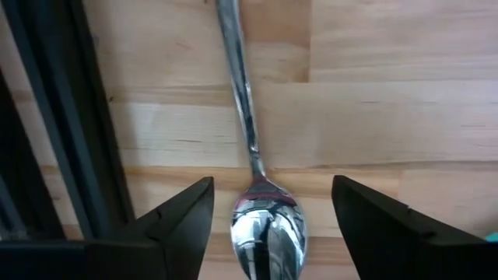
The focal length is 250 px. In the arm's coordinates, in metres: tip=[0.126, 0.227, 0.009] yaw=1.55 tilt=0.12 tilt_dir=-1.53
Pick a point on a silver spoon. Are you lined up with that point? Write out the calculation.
Silver spoon: at (268, 232)
Spot straight below the gripper: (276, 163)
Gap right in the image ≈ -0.002 m
Gap up in the image ≈ -0.028 m
Image right, in the arm's axes = (cos(yaw), sin(yaw)) = (cos(1.55), sin(1.55)) = (0.021, 1.000)
Image up, in the arm's axes = (-sin(yaw), cos(yaw)) = (-1.000, 0.021)
Move = gap right × image right + gap up × image up = -0.002 × (0.021, 1.000) + (-0.028) × (-1.000, 0.021) = (0.028, -0.003) m
Goal = tip + move = (0.126, 0.227) + (0.028, -0.003) = (0.154, 0.224) m
Distance to move = √(0.028² + (-0.003)²) = 0.028 m
Lined up (within 0.02 m)? 0.028 ≥ 0.02, so no
